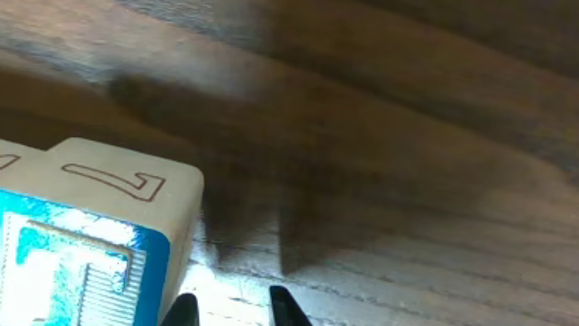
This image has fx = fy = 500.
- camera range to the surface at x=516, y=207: 103 millimetres
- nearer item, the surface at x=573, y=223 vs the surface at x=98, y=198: the surface at x=98, y=198
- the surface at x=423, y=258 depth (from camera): 106 millimetres
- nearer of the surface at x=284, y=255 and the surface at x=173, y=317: the surface at x=173, y=317
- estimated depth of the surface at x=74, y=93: 96 millimetres
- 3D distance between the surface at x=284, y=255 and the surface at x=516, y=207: 46 millimetres
